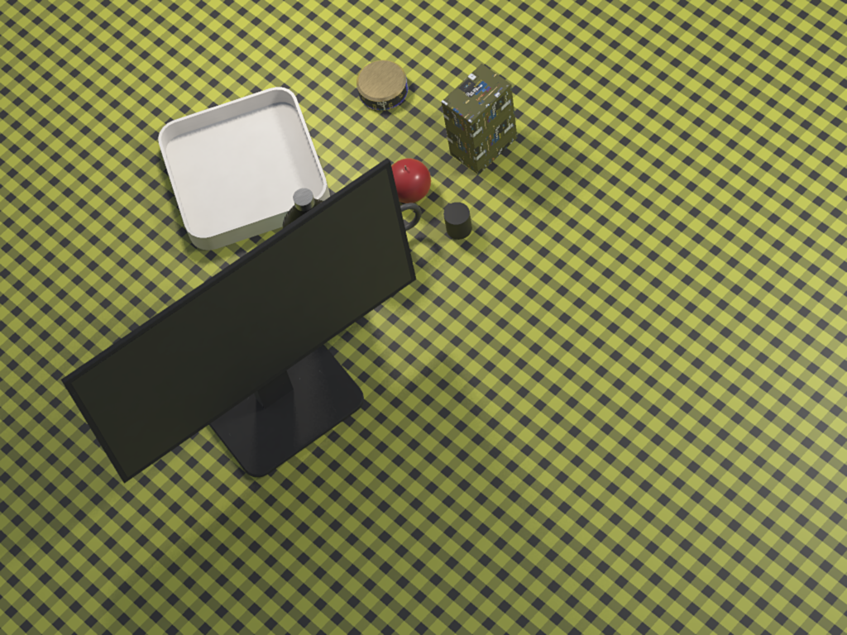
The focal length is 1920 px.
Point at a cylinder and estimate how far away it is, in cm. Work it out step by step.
Location: (457, 221)
Opposite edges: (454, 203), (461, 239)
Span in the image = √((461 − 454)² + (239 − 203)²) = 37 px
True span ≈ 6.1 cm
Distance from the camera = focal length × true span ÷ span in the image = 1920 × 6.1 ÷ 37 = 316.5 cm
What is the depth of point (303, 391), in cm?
298.3
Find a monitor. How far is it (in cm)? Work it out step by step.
Location: (254, 341)
Opposite edges: (111, 462), (411, 258)
Span in the image = √((411 − 111)² + (462 − 258)²) = 363 px
True span ≈ 54.1 cm
Distance from the camera = focal length × true span ÷ span in the image = 1920 × 54.1 ÷ 363 = 286.1 cm
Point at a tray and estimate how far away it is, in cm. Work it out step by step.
Location: (241, 166)
Opposite edges: (174, 191), (313, 145)
Span in the image = √((313 − 174)² + (191 − 145)²) = 146 px
True span ≈ 24.4 cm
Distance from the camera = focal length × true span ÷ span in the image = 1920 × 24.4 ÷ 146 = 320.9 cm
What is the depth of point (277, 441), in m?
2.946
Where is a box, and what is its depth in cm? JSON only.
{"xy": [480, 118], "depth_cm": 303.1}
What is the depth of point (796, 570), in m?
2.770
